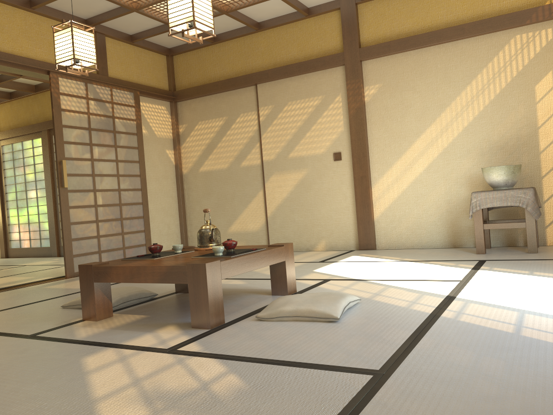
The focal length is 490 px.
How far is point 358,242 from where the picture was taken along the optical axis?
231 inches

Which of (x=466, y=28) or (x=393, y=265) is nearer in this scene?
(x=393, y=265)

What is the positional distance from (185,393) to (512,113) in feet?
15.1

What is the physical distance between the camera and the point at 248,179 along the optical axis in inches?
264

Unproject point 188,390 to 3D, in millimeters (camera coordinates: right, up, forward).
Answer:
(-311, -649, 1750)

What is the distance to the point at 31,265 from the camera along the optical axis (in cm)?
728

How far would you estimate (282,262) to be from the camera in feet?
11.1

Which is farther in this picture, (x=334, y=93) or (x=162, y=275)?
(x=334, y=93)

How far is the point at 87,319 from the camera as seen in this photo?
3070 millimetres

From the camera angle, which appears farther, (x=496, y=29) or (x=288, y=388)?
(x=496, y=29)

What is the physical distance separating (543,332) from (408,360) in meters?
0.66

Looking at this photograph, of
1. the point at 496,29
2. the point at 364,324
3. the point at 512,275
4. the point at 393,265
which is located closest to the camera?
the point at 364,324

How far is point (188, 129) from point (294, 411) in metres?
6.07

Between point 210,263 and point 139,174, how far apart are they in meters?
4.11

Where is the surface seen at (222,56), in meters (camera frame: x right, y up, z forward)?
(-0.74, 2.08, 6.78)

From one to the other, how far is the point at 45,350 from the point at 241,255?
3.78 ft

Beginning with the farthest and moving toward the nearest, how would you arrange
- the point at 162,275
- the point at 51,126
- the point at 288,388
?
1. the point at 51,126
2. the point at 162,275
3. the point at 288,388

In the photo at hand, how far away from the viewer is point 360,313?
2.69m

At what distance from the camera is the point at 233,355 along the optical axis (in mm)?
2124

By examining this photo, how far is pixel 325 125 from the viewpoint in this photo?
6081 mm

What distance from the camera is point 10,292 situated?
4624 mm

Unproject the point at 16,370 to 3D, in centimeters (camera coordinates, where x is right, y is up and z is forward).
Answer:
(-113, -71, 215)

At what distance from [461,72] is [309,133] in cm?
189
